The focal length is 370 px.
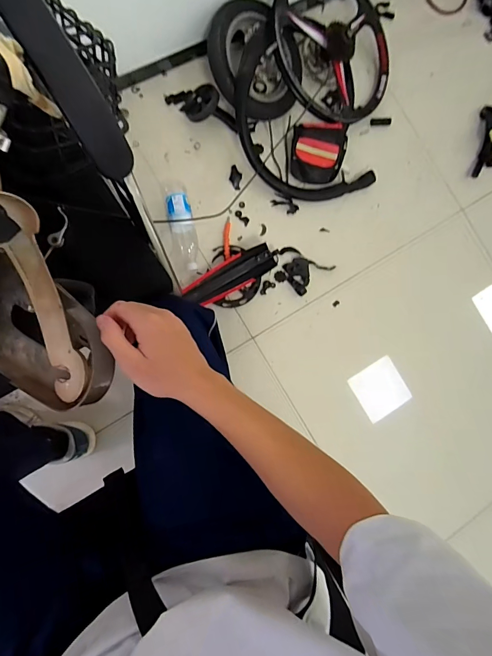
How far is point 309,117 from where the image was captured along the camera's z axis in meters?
1.068

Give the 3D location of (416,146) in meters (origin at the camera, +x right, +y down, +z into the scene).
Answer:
(0.522, -0.556, 1.136)

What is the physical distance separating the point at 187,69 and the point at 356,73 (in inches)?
20.94

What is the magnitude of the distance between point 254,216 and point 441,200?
1.984ft

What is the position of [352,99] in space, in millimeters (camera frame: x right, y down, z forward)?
(320, -685, 1109)

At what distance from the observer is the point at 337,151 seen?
1070 mm

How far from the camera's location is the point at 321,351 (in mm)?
1109

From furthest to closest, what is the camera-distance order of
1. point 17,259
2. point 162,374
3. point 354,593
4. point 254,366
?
point 254,366
point 17,259
point 162,374
point 354,593

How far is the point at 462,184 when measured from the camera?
1168 millimetres

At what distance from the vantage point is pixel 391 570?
0.295 metres

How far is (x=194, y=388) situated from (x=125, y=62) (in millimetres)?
1196

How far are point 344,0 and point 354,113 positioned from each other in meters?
0.373

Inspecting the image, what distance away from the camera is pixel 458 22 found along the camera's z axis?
1210 mm

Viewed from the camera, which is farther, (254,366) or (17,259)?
(254,366)

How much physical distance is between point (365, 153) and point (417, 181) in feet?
0.596

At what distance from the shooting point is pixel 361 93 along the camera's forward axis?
45.49 inches

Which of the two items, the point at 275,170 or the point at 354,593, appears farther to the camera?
the point at 275,170

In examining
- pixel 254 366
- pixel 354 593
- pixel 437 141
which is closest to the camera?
pixel 354 593

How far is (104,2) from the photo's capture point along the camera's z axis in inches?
41.10

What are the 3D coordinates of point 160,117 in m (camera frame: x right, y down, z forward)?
(-0.243, -0.596, 1.050)

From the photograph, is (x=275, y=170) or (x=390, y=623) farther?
(x=275, y=170)

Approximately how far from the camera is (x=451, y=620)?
26.2cm

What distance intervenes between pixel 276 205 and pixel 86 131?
2.476ft
